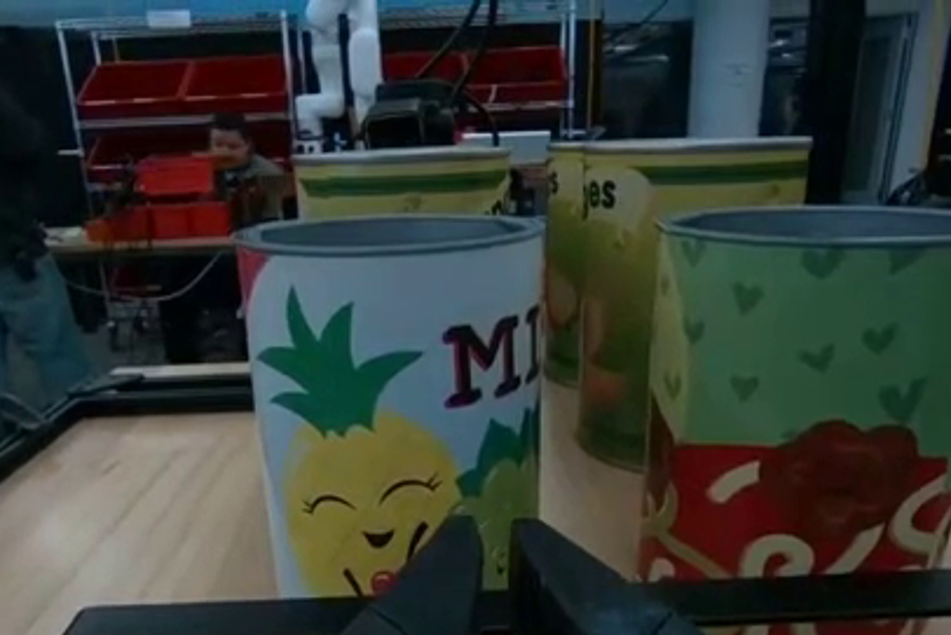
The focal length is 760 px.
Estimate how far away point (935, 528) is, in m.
0.15
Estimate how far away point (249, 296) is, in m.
0.15
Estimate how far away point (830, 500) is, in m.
0.15
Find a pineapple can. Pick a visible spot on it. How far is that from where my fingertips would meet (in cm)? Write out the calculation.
Where the fingertips would meet: pixel (508, 560), depth ≈ 11.0 cm
Pineapple can: pixel (385, 411), depth ≈ 14.7 cm
Ahead = object depth - fingertip depth = 14.7 - 11.0 = 3.7 cm
Right of the fingertips ≈ -2.0 cm
Down from the fingertips ≈ -2.2 cm
Straight-line distance = √(ahead² + right² + down²) = √(3.7² + (-2.0)² + (-2.2)²) = 4.7 cm
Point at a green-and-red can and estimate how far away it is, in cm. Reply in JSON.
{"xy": [828, 434], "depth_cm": 14.2}
